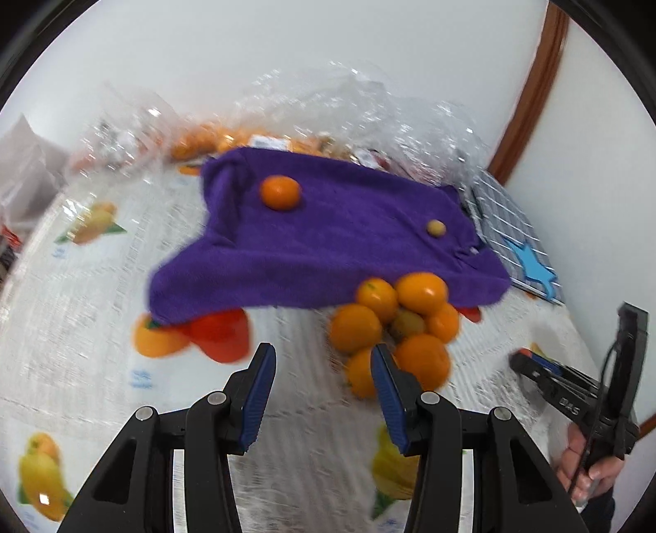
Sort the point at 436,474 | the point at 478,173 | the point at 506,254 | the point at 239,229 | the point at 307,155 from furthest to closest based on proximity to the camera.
the point at 478,173 → the point at 506,254 → the point at 307,155 → the point at 239,229 → the point at 436,474

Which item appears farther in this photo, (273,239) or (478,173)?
(478,173)

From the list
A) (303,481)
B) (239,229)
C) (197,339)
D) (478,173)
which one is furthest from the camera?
(478,173)

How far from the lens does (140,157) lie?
225 mm

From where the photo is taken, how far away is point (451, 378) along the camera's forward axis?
0.583 feet

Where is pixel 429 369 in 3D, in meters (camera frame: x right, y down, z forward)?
(0.064, 0.064, 0.141)

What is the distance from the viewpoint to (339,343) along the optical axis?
0.158 metres

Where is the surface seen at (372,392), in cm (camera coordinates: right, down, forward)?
(2.8, 7.6, 13.9)

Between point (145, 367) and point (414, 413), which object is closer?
point (414, 413)

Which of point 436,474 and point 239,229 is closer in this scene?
point 436,474

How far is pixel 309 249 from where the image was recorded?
22.8 cm

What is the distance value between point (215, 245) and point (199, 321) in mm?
52

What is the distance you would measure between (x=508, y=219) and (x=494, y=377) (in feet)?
1.269

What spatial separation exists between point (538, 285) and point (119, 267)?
547 millimetres

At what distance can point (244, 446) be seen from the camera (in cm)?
5.8

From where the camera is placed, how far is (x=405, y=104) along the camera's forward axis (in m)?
0.357

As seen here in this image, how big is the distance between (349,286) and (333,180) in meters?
0.200

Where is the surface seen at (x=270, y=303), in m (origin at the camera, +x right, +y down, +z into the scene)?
(-0.041, 0.027, 0.178)

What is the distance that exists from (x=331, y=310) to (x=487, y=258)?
0.773 ft

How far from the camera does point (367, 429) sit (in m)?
0.132

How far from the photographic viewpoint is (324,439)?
4.80 inches

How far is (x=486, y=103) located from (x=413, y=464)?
0.753 metres

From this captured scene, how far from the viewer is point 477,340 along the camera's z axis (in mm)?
217
